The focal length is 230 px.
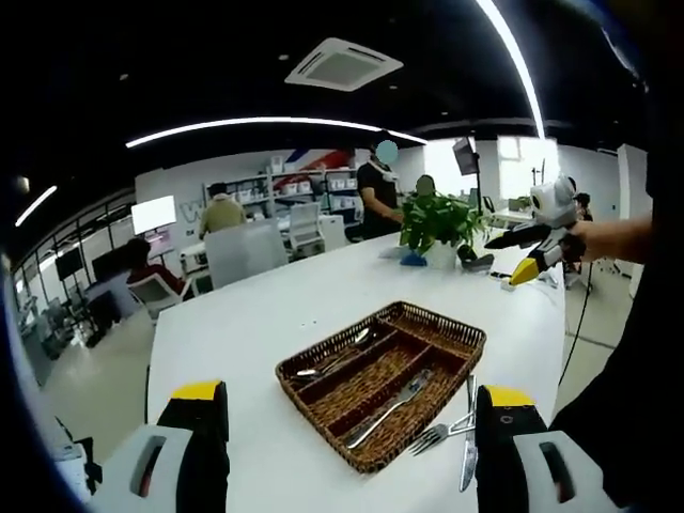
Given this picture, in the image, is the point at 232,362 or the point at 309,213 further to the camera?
the point at 309,213

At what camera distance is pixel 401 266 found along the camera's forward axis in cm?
96.4

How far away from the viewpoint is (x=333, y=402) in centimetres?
35.0

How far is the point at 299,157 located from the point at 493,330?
6.044 metres

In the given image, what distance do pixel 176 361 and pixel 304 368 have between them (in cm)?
38.9

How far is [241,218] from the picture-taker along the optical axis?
2.133 metres

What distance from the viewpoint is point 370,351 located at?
427 mm

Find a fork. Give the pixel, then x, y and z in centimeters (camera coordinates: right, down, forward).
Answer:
(436,434), at (12.0, 23.0, 25.8)

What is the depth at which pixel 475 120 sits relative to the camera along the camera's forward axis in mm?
3374

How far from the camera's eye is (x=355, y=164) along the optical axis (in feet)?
19.708

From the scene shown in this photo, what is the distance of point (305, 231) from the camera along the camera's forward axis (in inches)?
114.99

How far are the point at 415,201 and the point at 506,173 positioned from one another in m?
5.091

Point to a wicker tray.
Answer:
(382, 382)

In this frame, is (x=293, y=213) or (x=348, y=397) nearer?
(x=348, y=397)

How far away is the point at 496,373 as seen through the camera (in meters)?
0.351

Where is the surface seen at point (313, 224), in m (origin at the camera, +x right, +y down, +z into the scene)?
(-0.559, -0.716, 2.974)

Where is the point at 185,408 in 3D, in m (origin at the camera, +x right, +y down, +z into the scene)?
(-0.072, 0.056, 0.063)

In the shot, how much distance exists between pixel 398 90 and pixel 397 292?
3.951 m

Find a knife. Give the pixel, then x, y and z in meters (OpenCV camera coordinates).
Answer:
(391, 406), at (0.061, 0.215, 0.330)

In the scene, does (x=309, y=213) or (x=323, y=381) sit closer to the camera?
(x=323, y=381)
